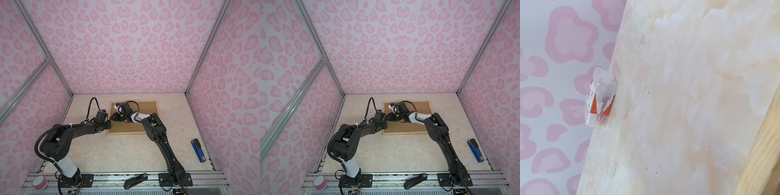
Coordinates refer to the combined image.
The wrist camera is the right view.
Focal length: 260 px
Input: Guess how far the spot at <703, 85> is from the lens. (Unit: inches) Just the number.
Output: 7.0
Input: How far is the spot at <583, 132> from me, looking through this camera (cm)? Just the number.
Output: 58.9
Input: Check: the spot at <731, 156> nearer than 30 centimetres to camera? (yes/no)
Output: yes
